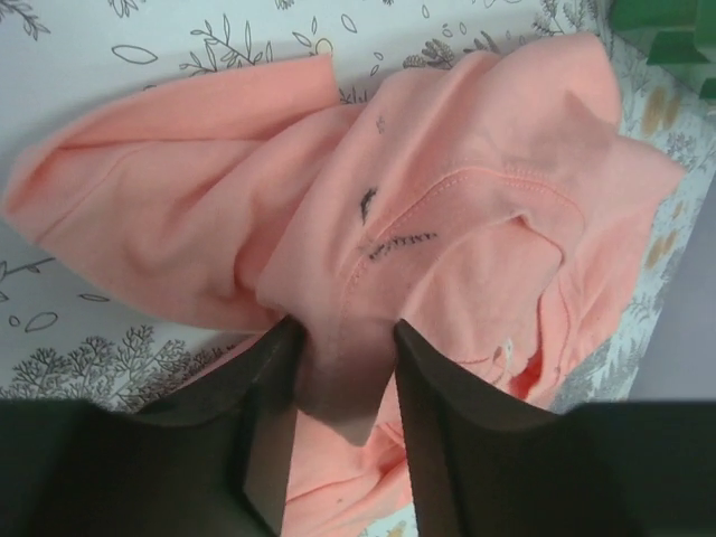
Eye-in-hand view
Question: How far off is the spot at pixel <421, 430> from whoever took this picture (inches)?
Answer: About 3.5 inches

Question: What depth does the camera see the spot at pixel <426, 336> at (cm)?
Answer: About 15.1 centimetres

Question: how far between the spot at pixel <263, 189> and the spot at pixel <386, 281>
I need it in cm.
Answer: About 4.8 centimetres

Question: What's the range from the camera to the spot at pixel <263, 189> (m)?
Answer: About 0.137 metres

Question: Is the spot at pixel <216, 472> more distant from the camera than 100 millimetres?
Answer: Nope

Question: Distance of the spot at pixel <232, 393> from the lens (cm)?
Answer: About 8.2 centimetres

